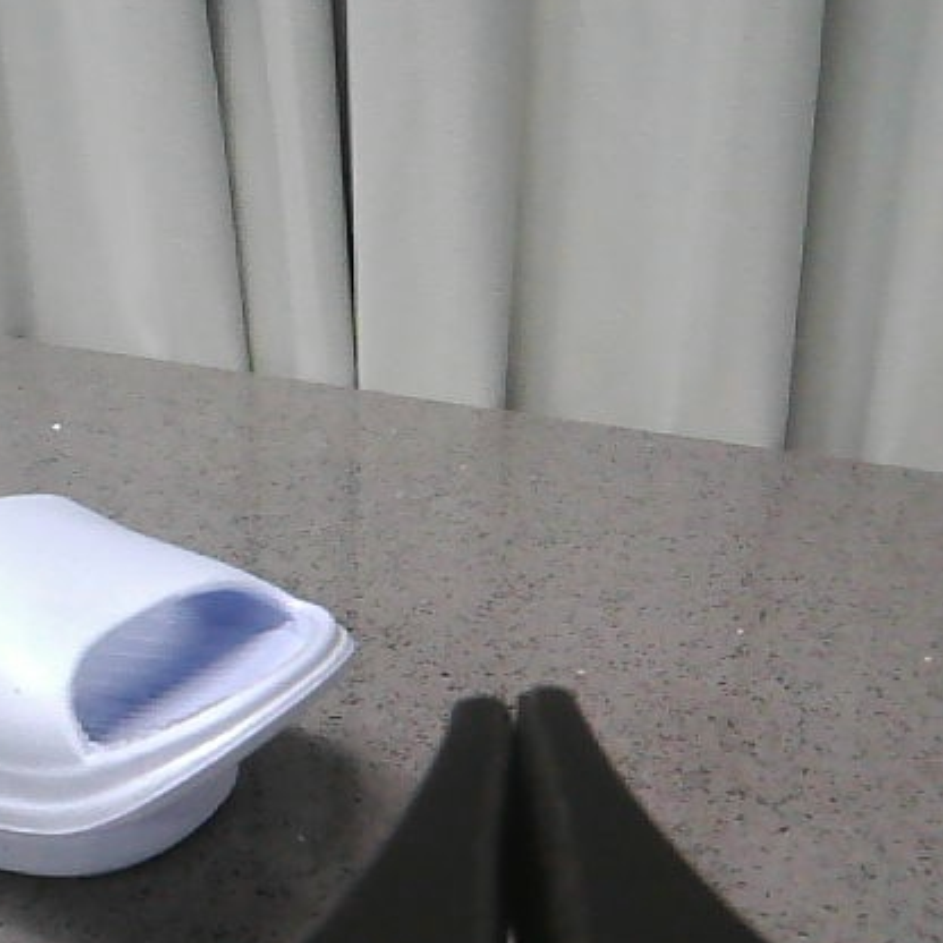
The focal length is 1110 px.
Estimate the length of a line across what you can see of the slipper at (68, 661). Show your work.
Physical size ≈ 10.5 cm
Edges: (68, 499), (68, 873)
Apparent size = 873 - 499 = 374 px
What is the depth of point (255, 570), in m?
0.487
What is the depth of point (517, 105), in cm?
62.1
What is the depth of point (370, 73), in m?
0.614
